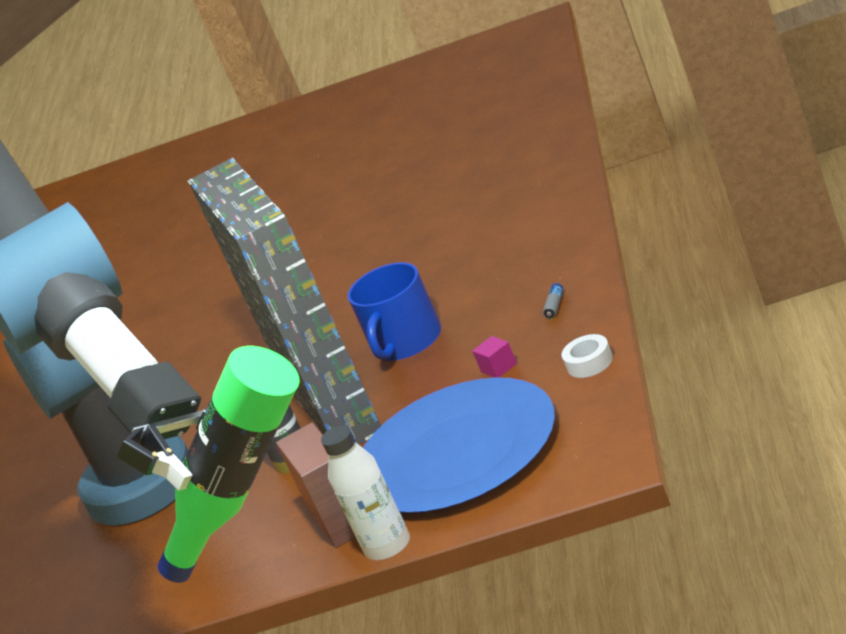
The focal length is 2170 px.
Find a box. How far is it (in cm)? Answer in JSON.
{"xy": [284, 298], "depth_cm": 219.9}
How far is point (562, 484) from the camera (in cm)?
209.9
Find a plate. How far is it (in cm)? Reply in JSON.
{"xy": [460, 441], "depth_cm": 222.1}
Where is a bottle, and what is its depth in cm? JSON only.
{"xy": [363, 495], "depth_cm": 206.6}
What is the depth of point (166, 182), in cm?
306.0
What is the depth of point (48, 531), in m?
2.38
